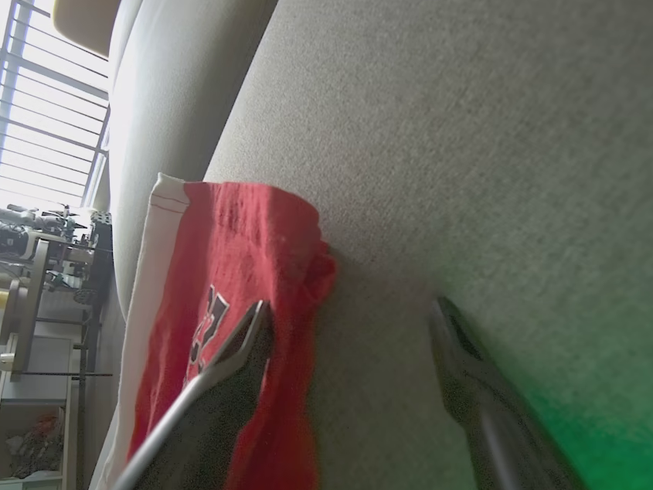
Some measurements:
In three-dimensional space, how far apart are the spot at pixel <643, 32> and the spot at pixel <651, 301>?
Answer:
55 mm.
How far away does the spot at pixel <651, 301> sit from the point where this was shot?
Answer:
65 mm.
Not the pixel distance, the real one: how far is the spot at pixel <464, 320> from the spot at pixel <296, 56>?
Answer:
158 mm.
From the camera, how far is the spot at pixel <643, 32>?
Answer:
74 mm.
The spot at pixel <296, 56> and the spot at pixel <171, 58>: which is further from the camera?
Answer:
The spot at pixel <171, 58>.
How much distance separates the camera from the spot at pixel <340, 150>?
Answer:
145 mm.
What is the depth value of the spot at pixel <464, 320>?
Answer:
90 mm.
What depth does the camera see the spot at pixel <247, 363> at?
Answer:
85 mm.
